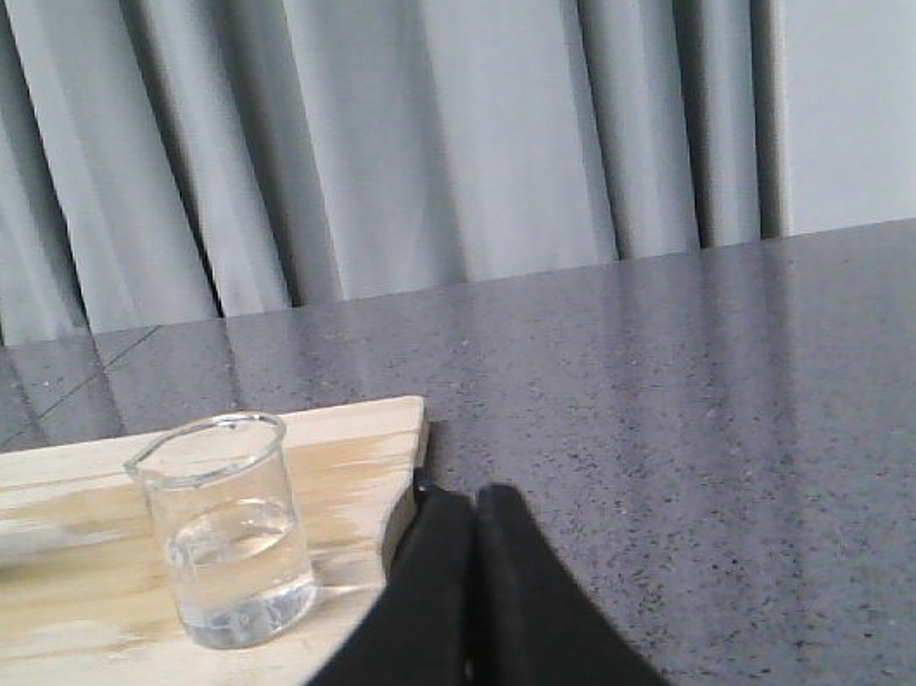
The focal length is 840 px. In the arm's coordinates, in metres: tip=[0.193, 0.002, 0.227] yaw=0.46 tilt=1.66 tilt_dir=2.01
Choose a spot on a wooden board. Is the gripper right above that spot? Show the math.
Wooden board: pixel (57, 650)
Spot straight below the gripper: below the picture
Error right in the picture ≈ -0.159 m
Error up in the picture ≈ 0.139 m
Picture right, in the arm's axes = (cos(yaw), sin(yaw)) = (cos(0.46), sin(0.46)) = (0.896, 0.444)
Picture up, in the arm's axes = (-sin(yaw), cos(yaw)) = (-0.444, 0.896)
Move = error right · picture right + error up · picture up = -0.159 · (0.896, 0.444) + 0.139 · (-0.444, 0.896) = (-0.204, 0.054) m
Target = tip + move = (0.193, 0.002) + (-0.204, 0.054) = (-0.011, 0.056) m
Distance to move = √((-0.204)² + 0.054²) = 0.211 m
Lined up (within 0.02 m)? 0.211 ≥ 0.02, so no
